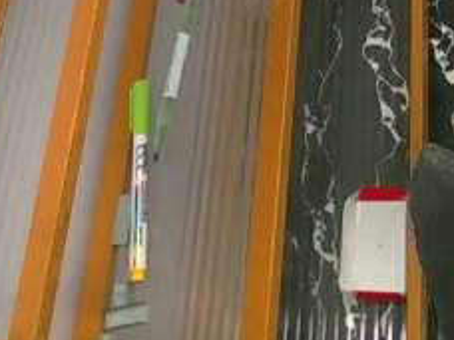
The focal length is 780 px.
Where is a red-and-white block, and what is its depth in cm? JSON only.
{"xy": [373, 221], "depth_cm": 56.0}
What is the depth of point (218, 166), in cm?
51.1
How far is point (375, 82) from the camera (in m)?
0.624
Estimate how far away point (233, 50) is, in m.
0.542
